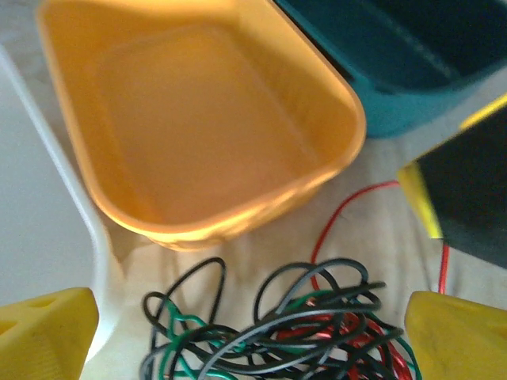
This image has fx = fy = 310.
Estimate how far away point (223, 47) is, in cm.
29.8
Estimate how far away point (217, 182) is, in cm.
23.1
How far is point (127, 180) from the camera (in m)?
0.227
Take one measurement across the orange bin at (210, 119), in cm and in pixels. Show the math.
Physical size ≈ 16.2 cm
Opposite edges: (72, 139), (327, 63)
Apparent size = sqrt((327 - 72)^2 + (139 - 63)^2) = 266 px
